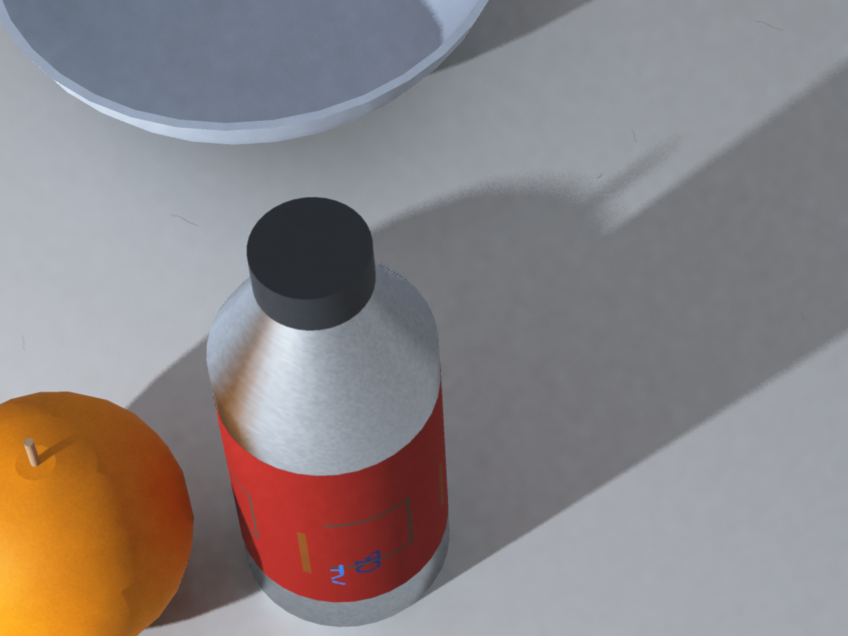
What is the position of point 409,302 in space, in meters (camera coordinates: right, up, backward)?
(-0.004, 0.004, -0.582)

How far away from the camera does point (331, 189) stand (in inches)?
29.10

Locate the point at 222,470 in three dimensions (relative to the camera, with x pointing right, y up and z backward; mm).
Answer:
(-59, -45, -682)

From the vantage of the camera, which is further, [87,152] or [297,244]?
[87,152]

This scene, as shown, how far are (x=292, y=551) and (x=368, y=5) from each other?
228 millimetres

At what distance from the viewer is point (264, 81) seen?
76.0 centimetres

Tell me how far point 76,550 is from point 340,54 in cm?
22.8

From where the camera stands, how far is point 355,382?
0.566 meters

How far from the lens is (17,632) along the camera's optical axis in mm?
609

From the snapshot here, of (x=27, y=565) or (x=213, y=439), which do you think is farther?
(x=213, y=439)

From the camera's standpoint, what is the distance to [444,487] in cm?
63.7

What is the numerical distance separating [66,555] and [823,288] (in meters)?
0.250

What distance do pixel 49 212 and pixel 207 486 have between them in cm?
11.5

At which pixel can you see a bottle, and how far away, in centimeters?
(331, 419), 56.9 centimeters

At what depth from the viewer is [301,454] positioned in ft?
1.890

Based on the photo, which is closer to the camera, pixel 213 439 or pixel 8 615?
pixel 8 615

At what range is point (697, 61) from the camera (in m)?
0.763

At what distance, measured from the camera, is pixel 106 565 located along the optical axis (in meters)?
0.603
